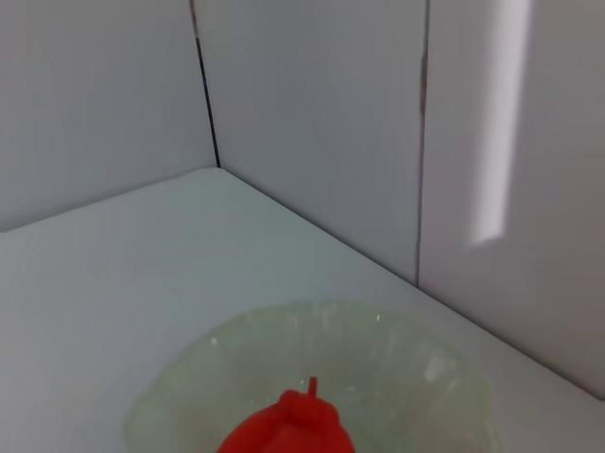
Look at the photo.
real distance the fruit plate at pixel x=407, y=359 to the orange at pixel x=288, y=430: 0.107 meters
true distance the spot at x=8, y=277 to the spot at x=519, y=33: 0.530 meters
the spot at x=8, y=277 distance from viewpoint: 0.596 meters
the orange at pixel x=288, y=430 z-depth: 0.318 meters
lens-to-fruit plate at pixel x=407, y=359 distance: 0.388 meters
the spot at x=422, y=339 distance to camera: 0.389 meters
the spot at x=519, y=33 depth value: 0.351 meters
